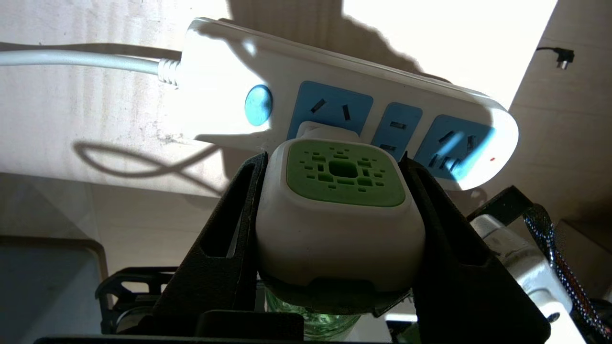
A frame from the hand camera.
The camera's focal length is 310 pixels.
How far off is the spot at [265, 223] from the power strip near [334, 100]?
[A] 4.3 cm
[B] 7.2 cm
[B] 7.2 cm
Say how far the spot at [201, 291] is from the spot at [304, 88].
[A] 35.8 cm
[B] 9.0 cm
[C] 18.0 cm
[D] 4.5 cm
[B] 9.0 cm
Depth reading at the power strip near [334, 100]?
[A] 6.9 cm
[B] 13.0 cm
[C] 3.7 cm
[B] 13.0 cm
Estimate the distance between the camera and the spot at [289, 31].
[A] 17.2 cm
[B] 36.0 cm
[A] 17.2 cm
